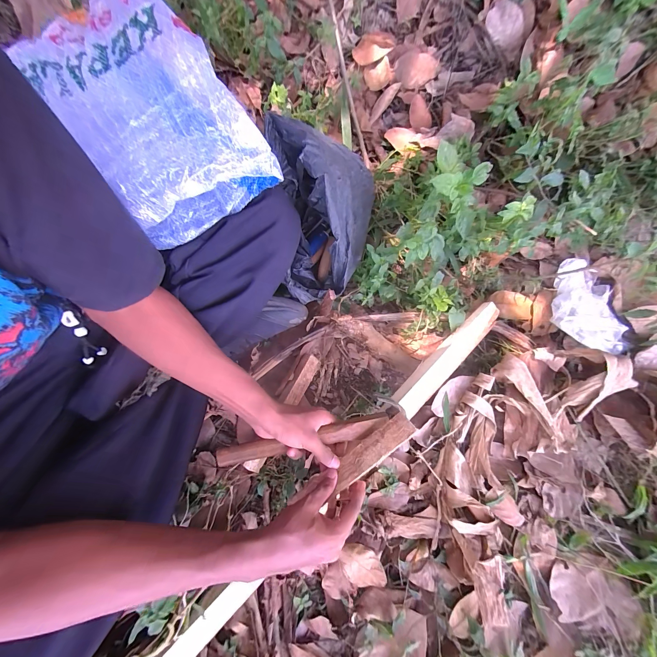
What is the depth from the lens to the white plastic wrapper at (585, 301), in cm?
54.2
